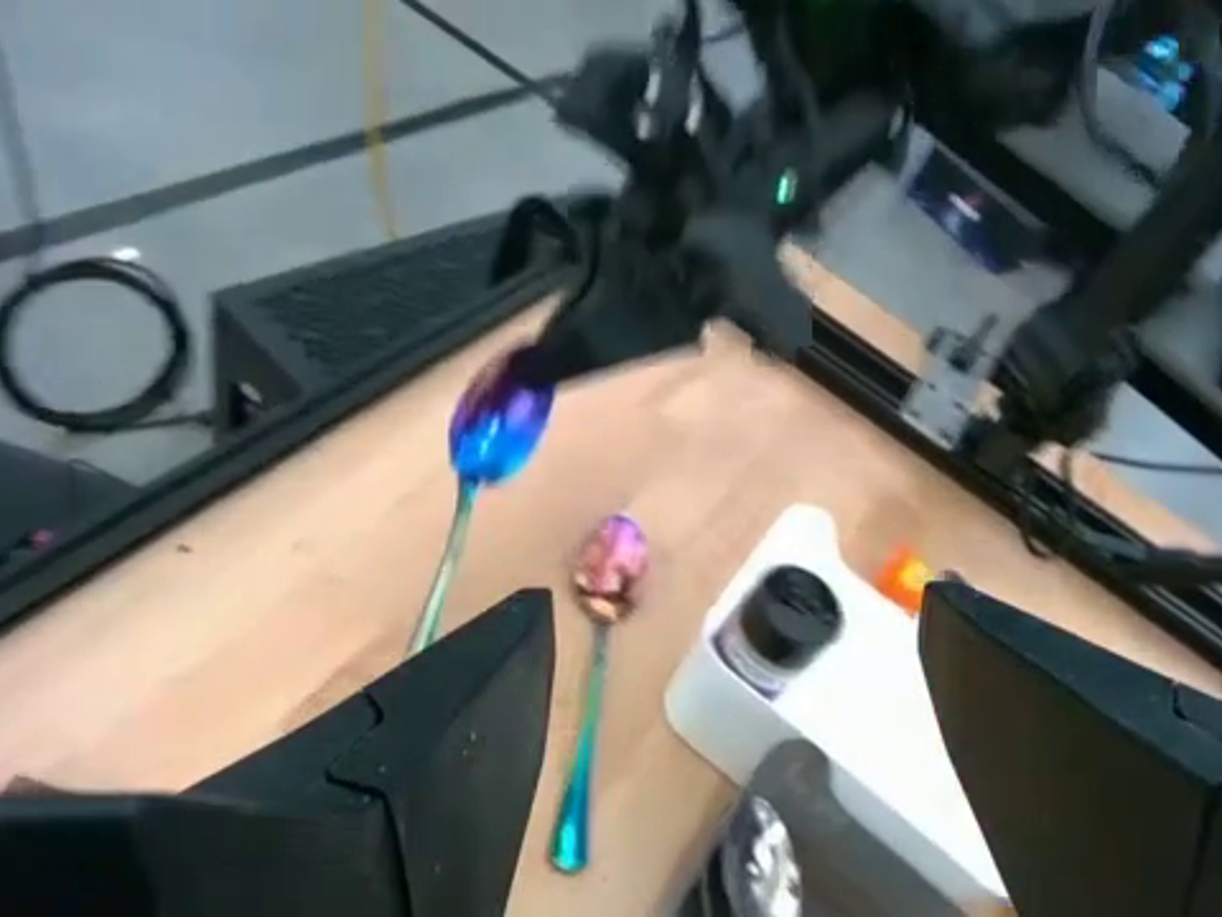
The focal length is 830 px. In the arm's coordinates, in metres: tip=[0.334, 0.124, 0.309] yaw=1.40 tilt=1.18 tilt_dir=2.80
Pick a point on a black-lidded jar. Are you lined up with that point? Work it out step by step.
Black-lidded jar: pixel (782, 625)
Where the gripper would land if lowered straight down: below the picture
Offset right in the picture ≈ 0.128 m
Offset up in the picture ≈ 0.155 m
Picture right, in the arm's axes = (cos(yaw), sin(yaw)) = (cos(1.40), sin(1.40)) = (0.170, 0.985)
Picture up, in the arm's axes = (-sin(yaw), cos(yaw)) = (-0.985, 0.170)
Move = offset right × picture right + offset up × picture up = 0.128 × (0.170, 0.985) + 0.155 × (-0.985, 0.170) = (-0.131, 0.152) m
Target = tip + move = (0.334, 0.124) + (-0.131, 0.152) = (0.203, 0.276) m
Distance to move = √((-0.131)² + 0.152²) = 0.201 m
Lined up (within 0.02 m)? 0.201 ≥ 0.02, so no
